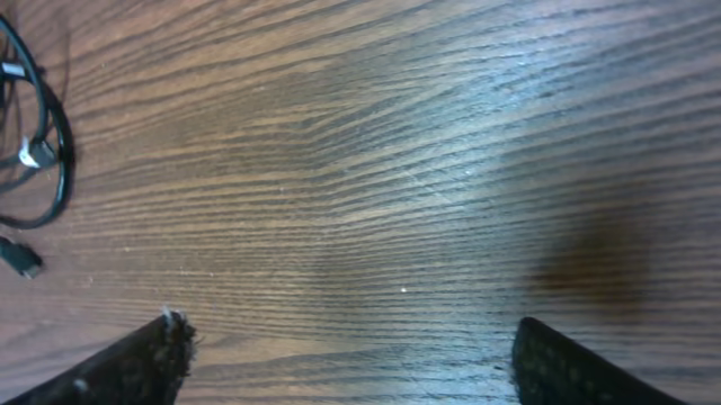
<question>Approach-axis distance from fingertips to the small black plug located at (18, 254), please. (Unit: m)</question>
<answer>around 0.131 m</answer>
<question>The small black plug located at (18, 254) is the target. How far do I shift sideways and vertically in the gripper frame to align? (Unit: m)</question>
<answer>left by 0.226 m, then down by 0.062 m</answer>
